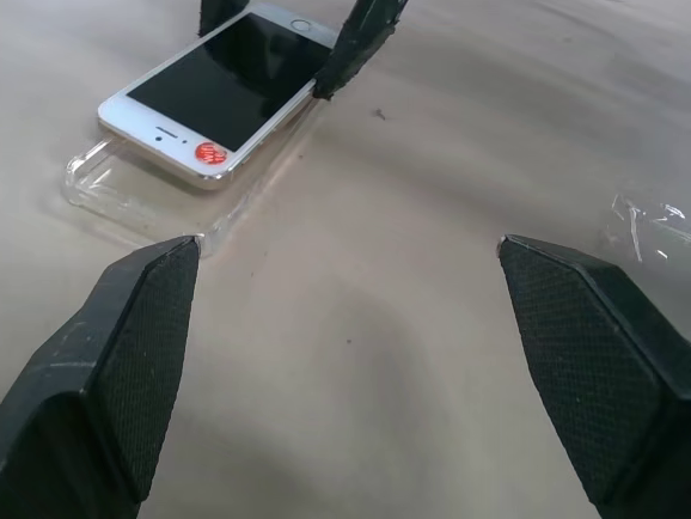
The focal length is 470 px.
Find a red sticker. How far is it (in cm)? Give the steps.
Pixel: (208, 153)
Opposite edges: (198, 147), (223, 161)
Size in pixels = √((223 − 198)² + (161 − 147)²) = 29 px
True size ≈ 1.0 cm
Depth = focal length × true size / size in pixels = 470 × 1.0 / 29 = 16.2 cm
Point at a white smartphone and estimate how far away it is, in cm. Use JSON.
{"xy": [211, 103], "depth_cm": 18.1}
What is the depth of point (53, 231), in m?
0.145
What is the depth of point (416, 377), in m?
0.129
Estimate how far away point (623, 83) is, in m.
0.270
